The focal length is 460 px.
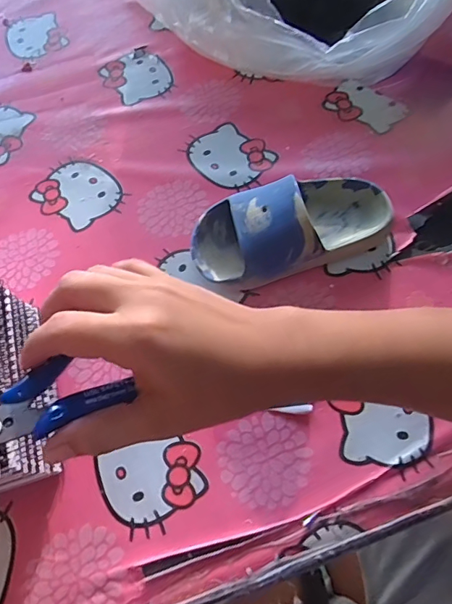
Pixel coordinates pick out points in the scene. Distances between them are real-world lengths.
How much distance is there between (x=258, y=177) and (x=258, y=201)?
7.8 cm

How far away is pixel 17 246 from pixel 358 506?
0.35 meters

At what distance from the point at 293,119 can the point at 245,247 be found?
0.617ft

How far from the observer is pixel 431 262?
402 millimetres

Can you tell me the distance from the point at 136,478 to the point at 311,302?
194mm

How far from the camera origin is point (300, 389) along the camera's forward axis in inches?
9.38

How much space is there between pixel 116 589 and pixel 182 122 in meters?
0.41

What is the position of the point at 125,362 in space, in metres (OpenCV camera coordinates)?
(-0.045, 0.026, 0.206)

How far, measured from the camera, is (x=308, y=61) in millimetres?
462

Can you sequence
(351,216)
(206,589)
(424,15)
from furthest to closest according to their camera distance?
(424,15) → (351,216) → (206,589)

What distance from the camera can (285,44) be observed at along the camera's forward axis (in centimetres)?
45.6

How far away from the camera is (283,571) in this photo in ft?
1.06

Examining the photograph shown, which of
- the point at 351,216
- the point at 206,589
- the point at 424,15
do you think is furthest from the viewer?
the point at 424,15

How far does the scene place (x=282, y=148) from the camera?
0.45m

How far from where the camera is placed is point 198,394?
218 mm

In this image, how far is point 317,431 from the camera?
353 millimetres

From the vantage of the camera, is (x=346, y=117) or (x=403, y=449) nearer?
(x=403, y=449)

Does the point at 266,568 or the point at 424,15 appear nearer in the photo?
the point at 266,568

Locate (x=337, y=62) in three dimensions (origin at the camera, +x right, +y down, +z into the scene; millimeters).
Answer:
(118, -254, 464)

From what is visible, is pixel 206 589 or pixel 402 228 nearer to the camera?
pixel 206 589

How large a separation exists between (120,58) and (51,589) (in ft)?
1.69

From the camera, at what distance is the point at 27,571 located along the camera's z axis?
0.33 m

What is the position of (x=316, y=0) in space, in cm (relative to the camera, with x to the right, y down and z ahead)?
(10.9, -36.6, 52.1)
